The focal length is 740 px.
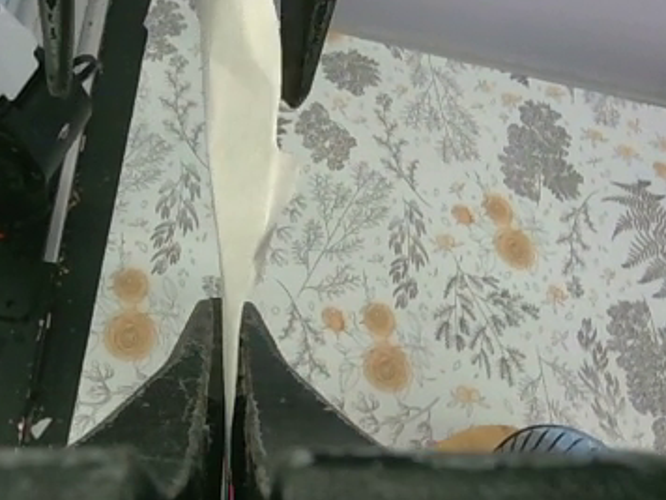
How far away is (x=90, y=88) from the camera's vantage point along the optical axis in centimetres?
62.1

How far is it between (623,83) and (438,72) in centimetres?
27.5

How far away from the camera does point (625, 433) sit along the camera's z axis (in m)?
0.635

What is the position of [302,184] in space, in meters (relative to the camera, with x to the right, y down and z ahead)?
(-0.028, -0.058, 0.646)

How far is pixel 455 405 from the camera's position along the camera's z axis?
596mm

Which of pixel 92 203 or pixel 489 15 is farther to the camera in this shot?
pixel 489 15

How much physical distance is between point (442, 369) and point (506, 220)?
17.1 cm

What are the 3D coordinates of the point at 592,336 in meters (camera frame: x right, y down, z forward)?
(0.222, 0.074, 0.671)

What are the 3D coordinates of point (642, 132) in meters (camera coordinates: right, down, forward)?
(0.324, -0.125, 0.818)

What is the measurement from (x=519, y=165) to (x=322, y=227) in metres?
0.226

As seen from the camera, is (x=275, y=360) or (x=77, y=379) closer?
(x=275, y=360)

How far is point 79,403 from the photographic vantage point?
1.632 feet

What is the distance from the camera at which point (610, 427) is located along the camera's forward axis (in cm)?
63.3

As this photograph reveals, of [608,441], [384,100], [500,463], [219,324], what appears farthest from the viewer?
[384,100]

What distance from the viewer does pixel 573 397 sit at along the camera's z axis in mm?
635

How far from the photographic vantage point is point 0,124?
0.409m

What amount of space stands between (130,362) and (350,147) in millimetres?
289

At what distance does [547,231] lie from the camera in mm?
710

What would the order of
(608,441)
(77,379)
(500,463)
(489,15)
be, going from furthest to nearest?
(489,15)
(608,441)
(77,379)
(500,463)

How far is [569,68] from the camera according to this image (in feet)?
2.898

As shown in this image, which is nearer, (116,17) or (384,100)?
(116,17)

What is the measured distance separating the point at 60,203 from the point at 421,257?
308mm

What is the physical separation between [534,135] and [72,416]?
1.708 ft
